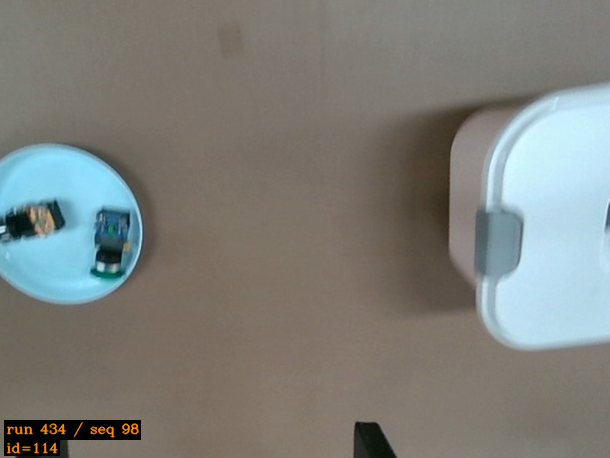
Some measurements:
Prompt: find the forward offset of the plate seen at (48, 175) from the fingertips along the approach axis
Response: 15 in

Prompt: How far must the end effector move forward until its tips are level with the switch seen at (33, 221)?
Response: 15 in

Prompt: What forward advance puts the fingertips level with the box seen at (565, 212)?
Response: 10 in

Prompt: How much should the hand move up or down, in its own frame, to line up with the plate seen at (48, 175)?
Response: Up: 4 in

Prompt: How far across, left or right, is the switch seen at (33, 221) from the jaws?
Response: Left: 9 in

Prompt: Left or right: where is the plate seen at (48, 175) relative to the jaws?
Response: Left

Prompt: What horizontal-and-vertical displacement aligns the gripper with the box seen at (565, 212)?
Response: Right: 11 in / up: 3 in

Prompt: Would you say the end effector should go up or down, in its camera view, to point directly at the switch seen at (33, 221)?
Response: Up

